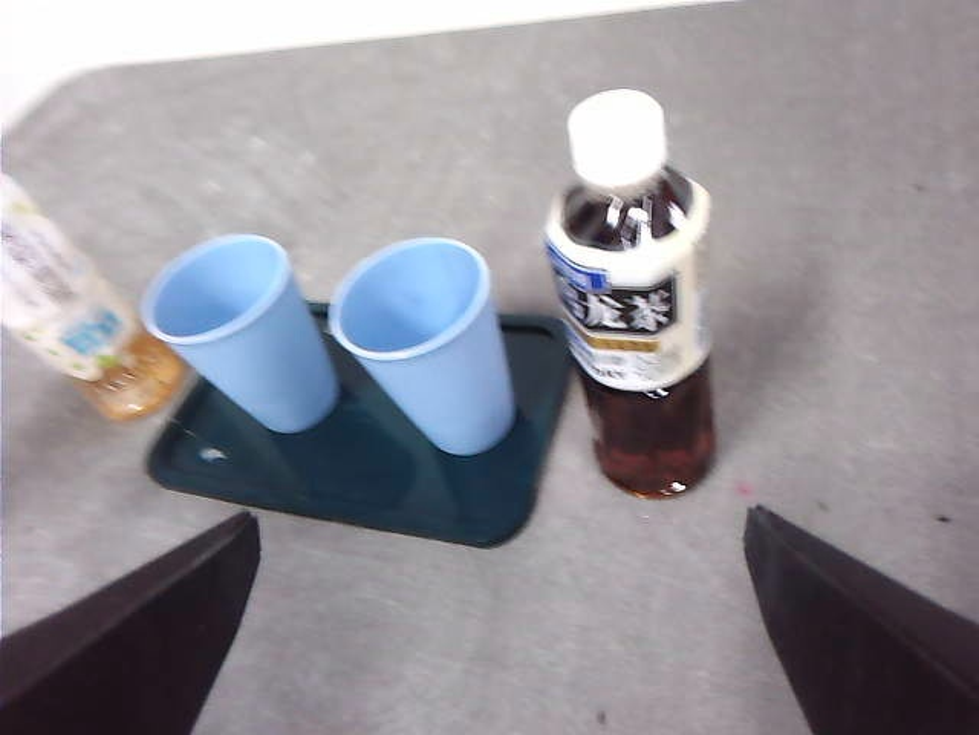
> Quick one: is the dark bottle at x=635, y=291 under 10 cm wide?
yep
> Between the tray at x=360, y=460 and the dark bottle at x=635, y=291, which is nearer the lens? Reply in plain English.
The dark bottle is closest.
